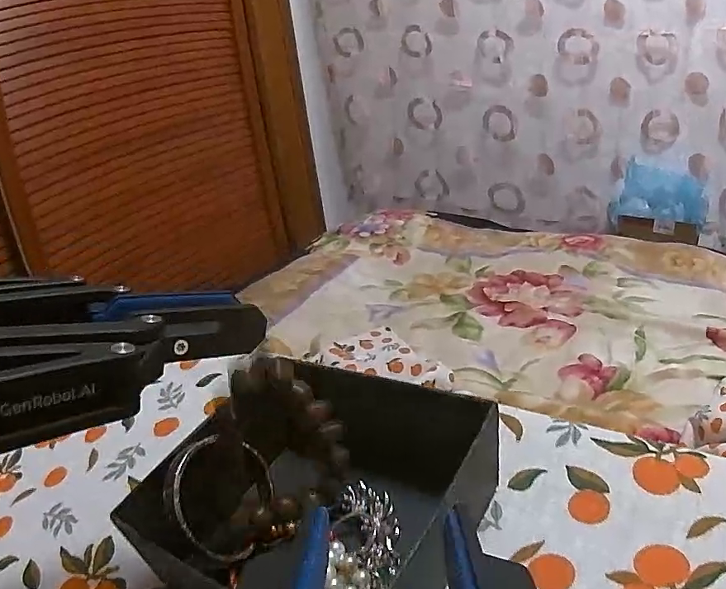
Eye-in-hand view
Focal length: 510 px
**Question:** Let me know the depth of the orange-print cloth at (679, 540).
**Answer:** 181 millimeters

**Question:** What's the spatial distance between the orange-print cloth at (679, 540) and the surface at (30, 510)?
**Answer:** 394 millimeters

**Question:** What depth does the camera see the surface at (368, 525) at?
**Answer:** 211 millimeters

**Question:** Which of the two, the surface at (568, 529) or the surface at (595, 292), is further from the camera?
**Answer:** the surface at (595, 292)

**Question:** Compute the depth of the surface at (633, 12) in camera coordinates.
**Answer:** 1477 millimeters

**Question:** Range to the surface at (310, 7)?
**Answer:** 2063 millimeters

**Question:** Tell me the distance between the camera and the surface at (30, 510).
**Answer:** 275 millimeters

